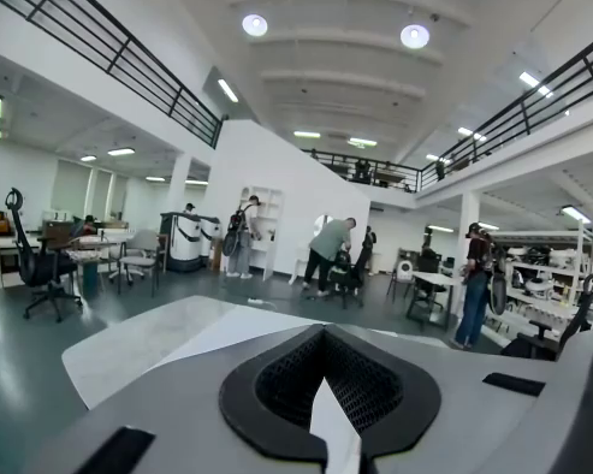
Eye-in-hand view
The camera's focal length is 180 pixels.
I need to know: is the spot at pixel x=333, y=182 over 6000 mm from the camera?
nope

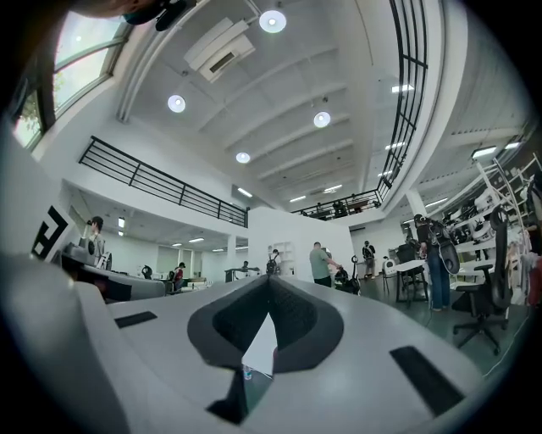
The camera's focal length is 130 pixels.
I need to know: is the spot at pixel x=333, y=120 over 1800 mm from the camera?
yep

